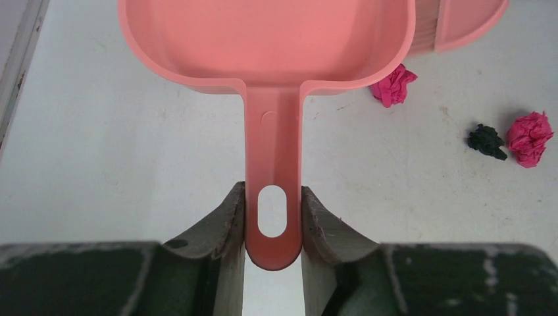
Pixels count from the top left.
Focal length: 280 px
Depth check: which is nearer the camera, the surface at (312, 68) or the surface at (359, 195)?
[A] the surface at (359, 195)
[B] the surface at (312, 68)
=> B
What is the distance between the camera and the surface at (164, 108)?
[A] 16 centimeters
[B] 33 centimeters
=> B
Give me the range from the camera to the surface at (112, 218).
[A] 48 centimeters
[B] 30 centimeters
=> B
Which is at less depth: the surface at (226, 230) or the surface at (322, 162)?
[A] the surface at (226, 230)
[B] the surface at (322, 162)
=> A
